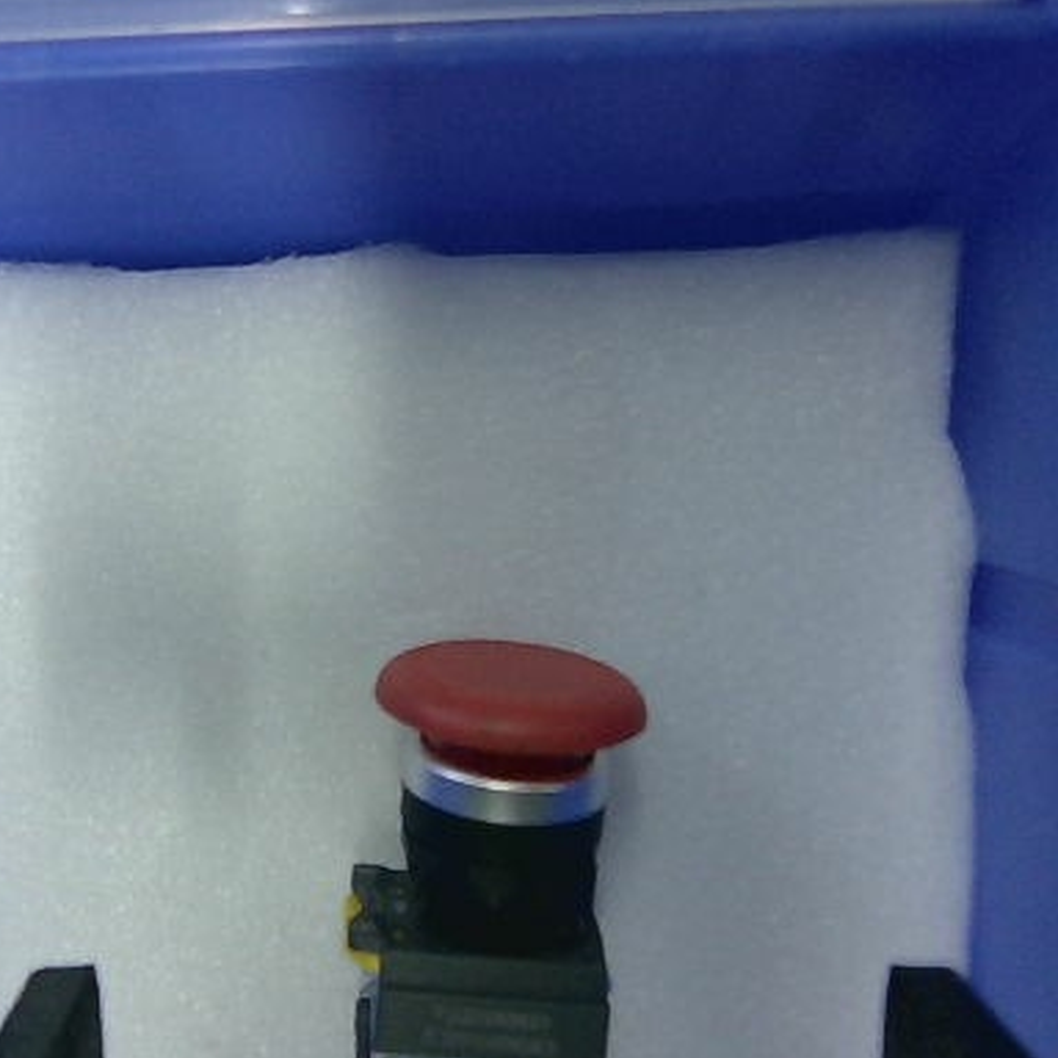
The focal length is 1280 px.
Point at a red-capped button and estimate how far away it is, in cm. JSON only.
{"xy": [523, 708], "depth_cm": 17.2}
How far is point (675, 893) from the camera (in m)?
0.208
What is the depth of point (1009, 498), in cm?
18.8
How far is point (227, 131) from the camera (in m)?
0.171
